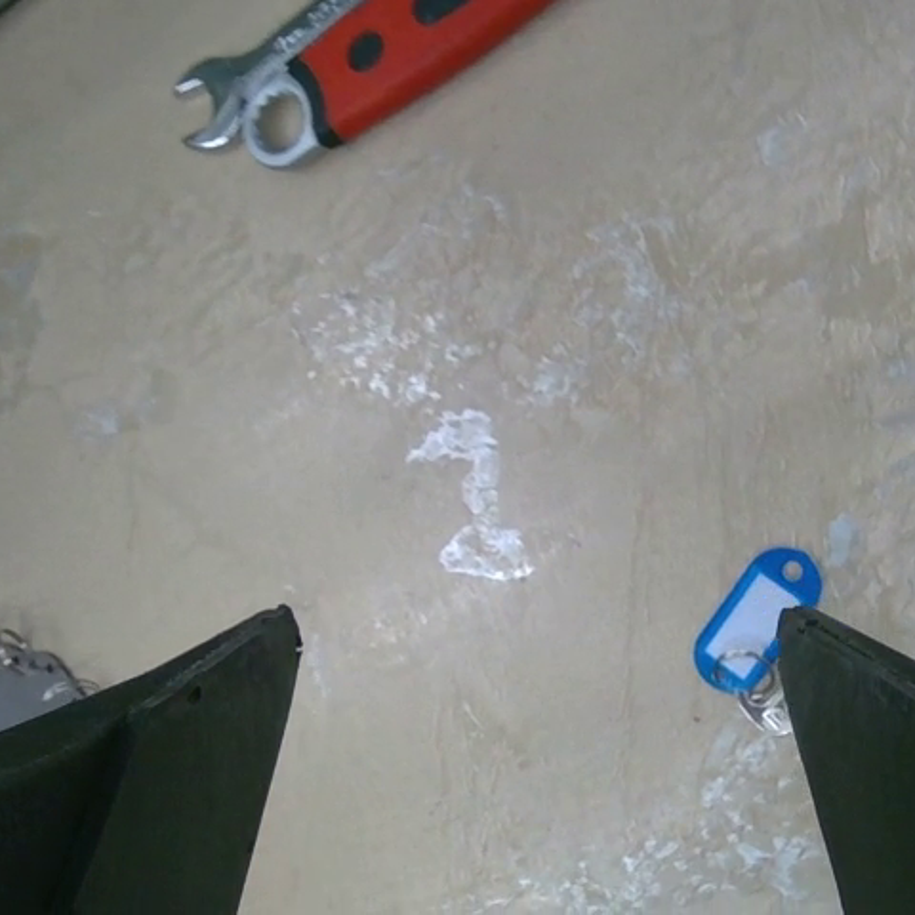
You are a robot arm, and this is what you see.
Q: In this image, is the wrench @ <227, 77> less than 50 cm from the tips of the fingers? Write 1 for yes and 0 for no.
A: 1
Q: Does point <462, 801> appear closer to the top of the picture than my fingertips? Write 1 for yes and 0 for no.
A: 0
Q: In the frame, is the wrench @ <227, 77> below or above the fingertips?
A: above
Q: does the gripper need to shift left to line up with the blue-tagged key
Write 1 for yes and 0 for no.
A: 0
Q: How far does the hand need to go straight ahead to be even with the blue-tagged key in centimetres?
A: 6.4
